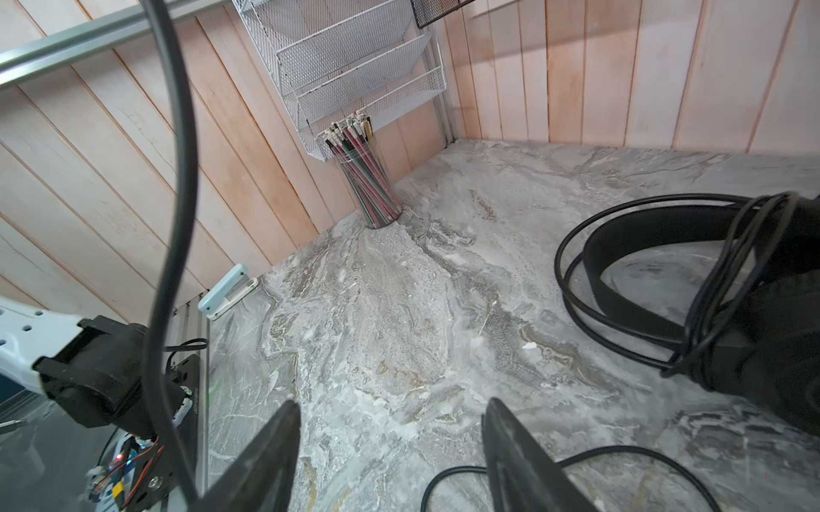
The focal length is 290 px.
If the headset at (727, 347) were shoved to the left across the picture, would it head toward the middle or the edge? Format: JSON -> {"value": "the middle"}
Panning which way, left or right, would bring the headset through the centre of the view before it exits? Format: JSON -> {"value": "right"}
